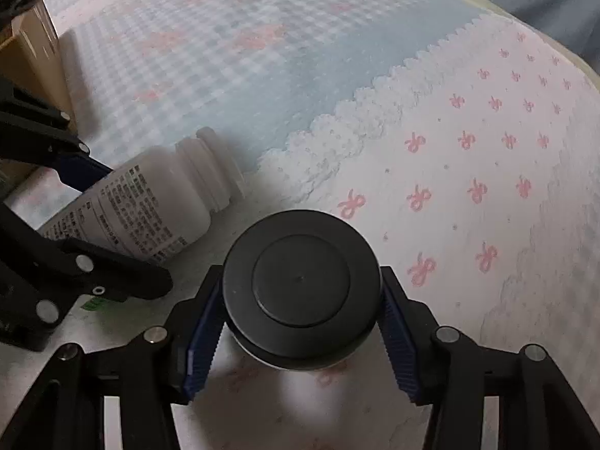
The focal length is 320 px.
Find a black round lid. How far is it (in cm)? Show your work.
Pixel: (302, 277)
Edges: (222, 289), (381, 289)
Apparent span = 381 − 222 = 159 px
Physical span ≈ 4.9 cm
Distance = focal length × physical span ÷ apparent span = 320 × 4.9 ÷ 159 = 9.9 cm
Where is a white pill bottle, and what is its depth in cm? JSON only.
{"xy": [154, 205], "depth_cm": 11.4}
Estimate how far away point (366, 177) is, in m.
0.159
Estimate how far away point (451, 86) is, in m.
0.202
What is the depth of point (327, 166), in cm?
16.4
